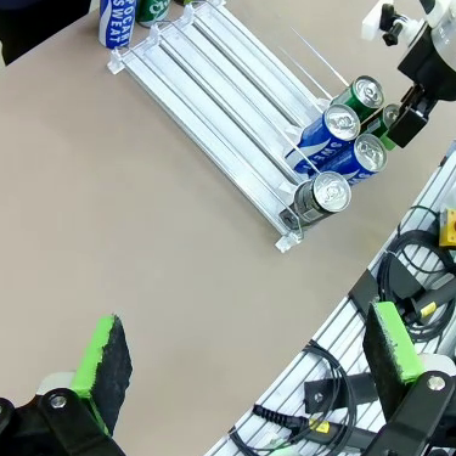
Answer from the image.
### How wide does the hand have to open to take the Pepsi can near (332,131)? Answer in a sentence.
The physical width of the Pepsi can near (332,131) comes out to 2.0 inches.

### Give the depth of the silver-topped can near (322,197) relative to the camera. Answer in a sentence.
The depth of the silver-topped can near (322,197) is 20.5 inches.

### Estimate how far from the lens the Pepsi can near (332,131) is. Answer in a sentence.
The range from the camera to the Pepsi can near (332,131) is 20.9 inches.

